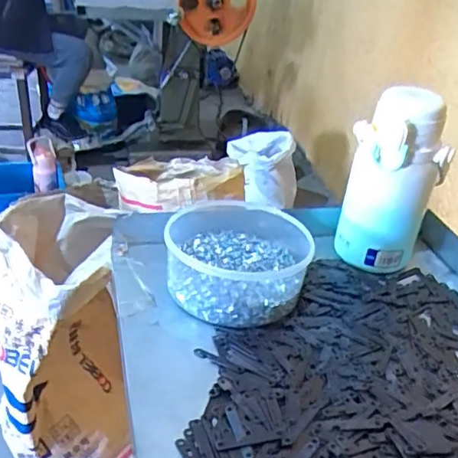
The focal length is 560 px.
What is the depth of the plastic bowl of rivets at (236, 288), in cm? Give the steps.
Edges: (167, 254), (315, 254)
Real size ≈ 15.9 cm
Size in pixels = 315 - 167 = 148 px
Distance from the camera = focal length × real size / size in pixels = 560 × 15.9 / 148 = 60.2 cm
